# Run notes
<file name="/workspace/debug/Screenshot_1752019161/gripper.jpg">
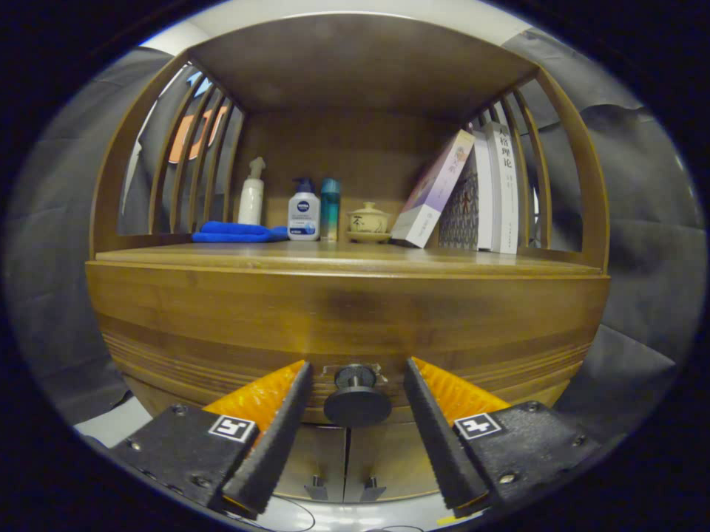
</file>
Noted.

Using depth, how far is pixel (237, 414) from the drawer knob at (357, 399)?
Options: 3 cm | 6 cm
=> 6 cm
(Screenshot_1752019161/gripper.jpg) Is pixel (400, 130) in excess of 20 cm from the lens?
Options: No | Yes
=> Yes
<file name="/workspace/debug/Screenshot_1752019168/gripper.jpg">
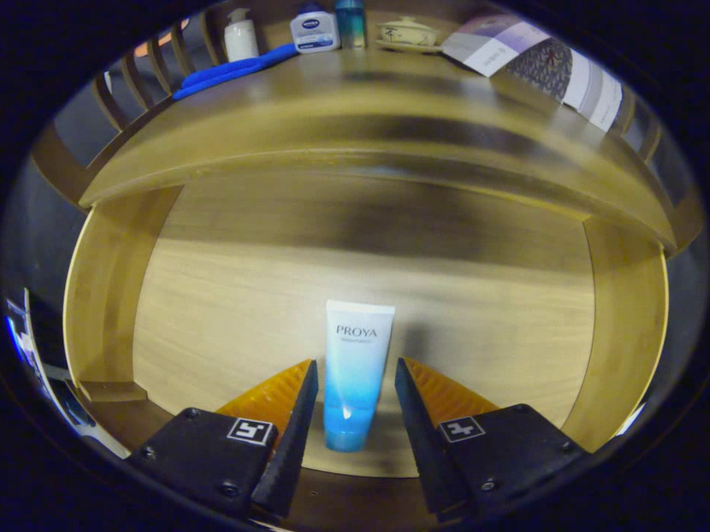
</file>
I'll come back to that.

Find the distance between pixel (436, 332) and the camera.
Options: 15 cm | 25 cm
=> 15 cm
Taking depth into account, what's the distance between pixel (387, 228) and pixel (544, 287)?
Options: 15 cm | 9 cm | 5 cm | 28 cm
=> 15 cm
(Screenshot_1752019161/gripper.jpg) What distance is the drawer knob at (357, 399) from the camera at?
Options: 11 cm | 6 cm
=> 11 cm
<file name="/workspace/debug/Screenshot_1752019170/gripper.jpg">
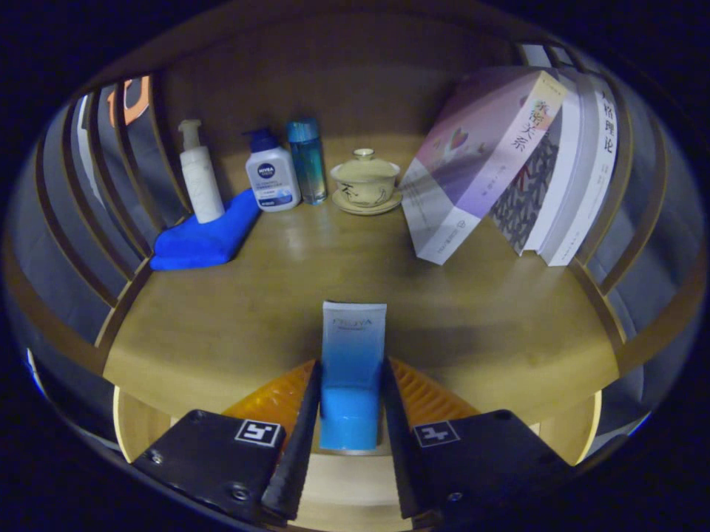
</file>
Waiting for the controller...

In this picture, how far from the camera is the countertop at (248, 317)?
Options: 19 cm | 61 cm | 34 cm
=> 19 cm
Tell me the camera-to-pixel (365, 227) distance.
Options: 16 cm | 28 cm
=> 28 cm
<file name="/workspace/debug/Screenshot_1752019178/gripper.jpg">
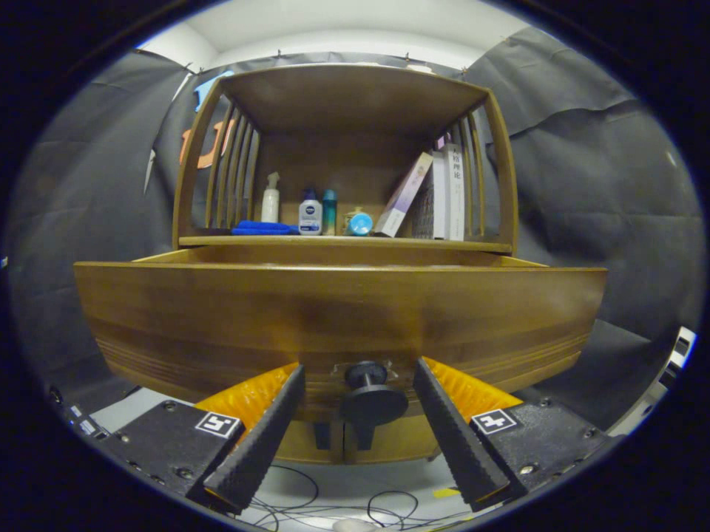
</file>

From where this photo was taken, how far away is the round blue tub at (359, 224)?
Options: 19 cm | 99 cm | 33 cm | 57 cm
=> 33 cm
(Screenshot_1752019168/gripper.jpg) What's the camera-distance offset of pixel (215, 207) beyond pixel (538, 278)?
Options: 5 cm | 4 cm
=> 5 cm
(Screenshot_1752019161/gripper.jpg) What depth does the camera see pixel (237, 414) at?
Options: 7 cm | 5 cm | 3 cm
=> 7 cm
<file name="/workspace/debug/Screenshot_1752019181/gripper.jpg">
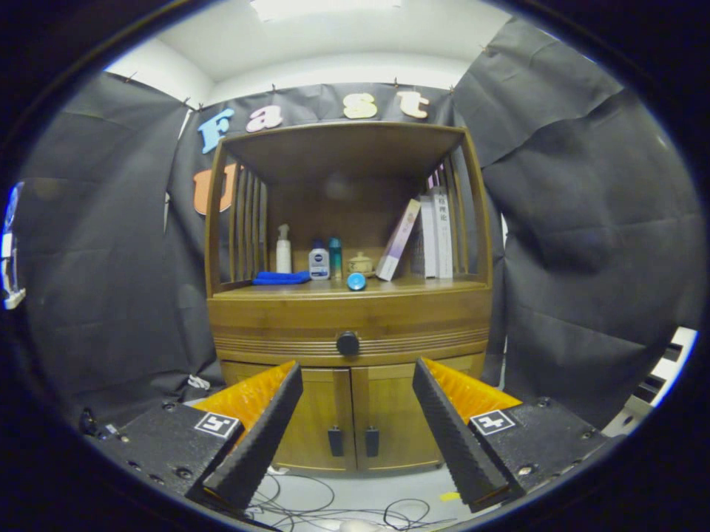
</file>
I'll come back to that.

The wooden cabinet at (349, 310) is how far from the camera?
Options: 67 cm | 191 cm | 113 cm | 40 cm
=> 40 cm
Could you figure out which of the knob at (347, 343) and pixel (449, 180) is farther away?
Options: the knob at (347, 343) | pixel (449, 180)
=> pixel (449, 180)
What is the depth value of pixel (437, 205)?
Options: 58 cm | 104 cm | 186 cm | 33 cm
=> 58 cm
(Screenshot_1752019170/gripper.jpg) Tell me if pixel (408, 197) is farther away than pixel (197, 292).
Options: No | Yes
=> Yes
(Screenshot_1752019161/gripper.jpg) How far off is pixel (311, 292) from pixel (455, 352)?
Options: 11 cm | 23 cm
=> 11 cm
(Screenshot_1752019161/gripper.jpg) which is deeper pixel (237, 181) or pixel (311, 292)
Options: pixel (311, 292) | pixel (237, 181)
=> pixel (237, 181)
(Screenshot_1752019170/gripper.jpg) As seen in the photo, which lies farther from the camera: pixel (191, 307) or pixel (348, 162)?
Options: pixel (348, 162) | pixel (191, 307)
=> pixel (348, 162)
